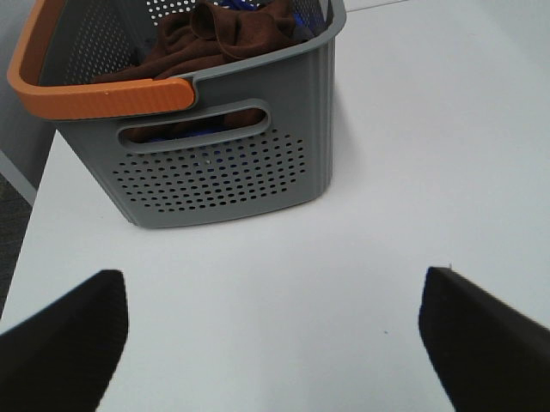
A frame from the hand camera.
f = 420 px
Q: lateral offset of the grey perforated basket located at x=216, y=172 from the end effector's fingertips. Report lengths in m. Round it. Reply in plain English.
For the grey perforated basket located at x=216, y=172: 0.05 metres to the left.

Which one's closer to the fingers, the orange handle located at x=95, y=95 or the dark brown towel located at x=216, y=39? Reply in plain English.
It's the orange handle that's closer.

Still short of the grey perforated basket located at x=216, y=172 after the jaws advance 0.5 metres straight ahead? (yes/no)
no

